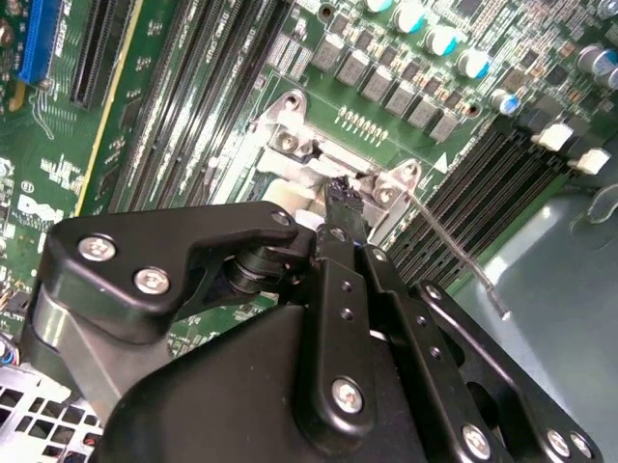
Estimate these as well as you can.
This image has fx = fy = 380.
Input: Camera-to-spot at x=73, y=221 range?
Output: 72mm.
Input: How much farther off is the spot at x=443, y=265 than the spot at x=374, y=447?
Output: 120mm.
Input: The spot at x=225, y=400 or the spot at x=612, y=358, farther from camera?
Output: The spot at x=612, y=358.
Input: Range to the spot at x=144, y=281?
Output: 68mm.
